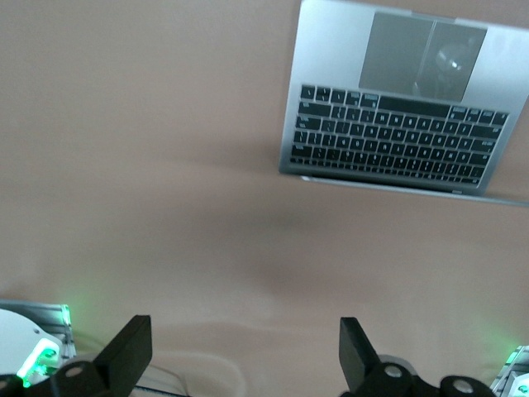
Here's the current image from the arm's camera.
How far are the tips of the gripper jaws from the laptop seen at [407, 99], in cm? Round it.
35 cm
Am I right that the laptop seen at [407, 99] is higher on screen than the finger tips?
yes
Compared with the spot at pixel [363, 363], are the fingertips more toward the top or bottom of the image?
top
